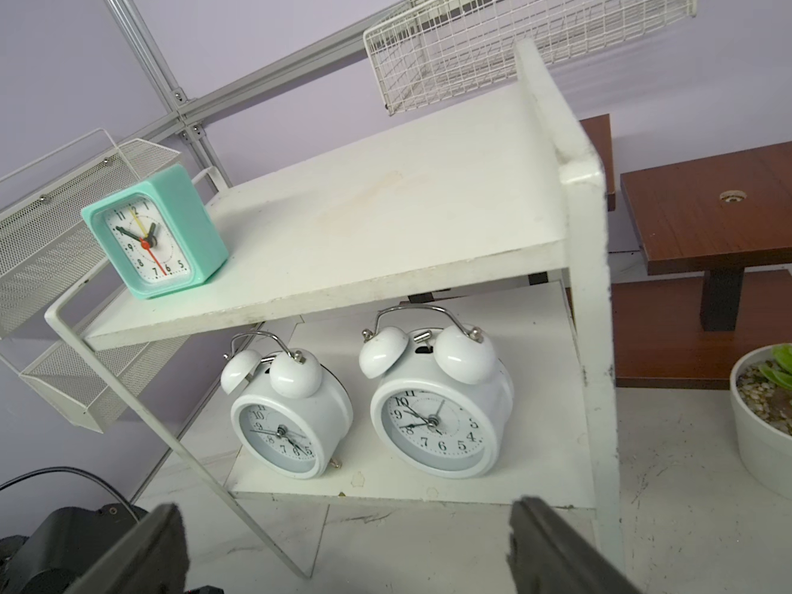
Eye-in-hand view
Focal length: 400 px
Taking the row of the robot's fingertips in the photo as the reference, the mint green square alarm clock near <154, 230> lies above it.
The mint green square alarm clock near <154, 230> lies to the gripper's left.
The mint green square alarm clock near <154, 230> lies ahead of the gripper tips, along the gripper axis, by 0.156 metres.
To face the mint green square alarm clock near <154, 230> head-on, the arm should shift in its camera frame up.
